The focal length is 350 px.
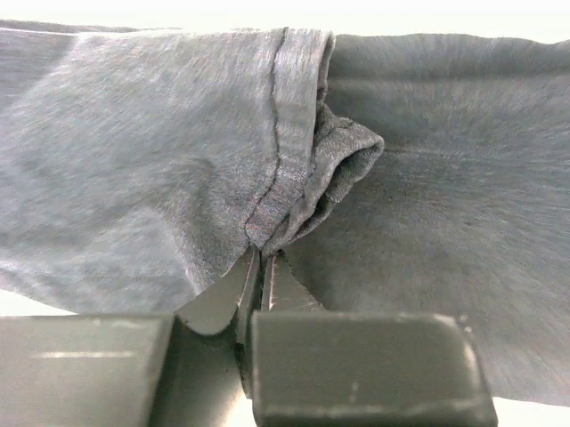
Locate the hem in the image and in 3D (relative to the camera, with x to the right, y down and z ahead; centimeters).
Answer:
[287,133], at (0.4, -3.3, 13.9)

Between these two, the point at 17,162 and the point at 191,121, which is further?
the point at 17,162

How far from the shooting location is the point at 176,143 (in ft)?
0.524

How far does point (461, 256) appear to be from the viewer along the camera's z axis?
0.555ft

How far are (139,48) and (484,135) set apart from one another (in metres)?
0.149

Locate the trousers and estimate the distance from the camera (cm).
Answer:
(134, 160), 16.9 cm

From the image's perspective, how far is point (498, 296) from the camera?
0.171m

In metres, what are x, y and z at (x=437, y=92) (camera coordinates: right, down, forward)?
(0.064, -0.050, 0.140)

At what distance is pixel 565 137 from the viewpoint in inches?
5.24

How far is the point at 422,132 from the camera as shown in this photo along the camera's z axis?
147 mm

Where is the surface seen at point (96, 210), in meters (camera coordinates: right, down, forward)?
(-0.097, -0.003, 0.186)

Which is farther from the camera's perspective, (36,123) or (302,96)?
(36,123)

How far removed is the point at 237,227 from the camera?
15.7 centimetres

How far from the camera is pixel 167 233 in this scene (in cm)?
17.6

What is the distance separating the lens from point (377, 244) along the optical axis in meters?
0.178

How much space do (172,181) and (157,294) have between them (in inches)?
2.97

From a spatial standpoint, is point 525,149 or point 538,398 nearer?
point 525,149

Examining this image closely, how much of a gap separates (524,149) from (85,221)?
0.214 metres

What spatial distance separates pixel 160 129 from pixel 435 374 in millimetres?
153
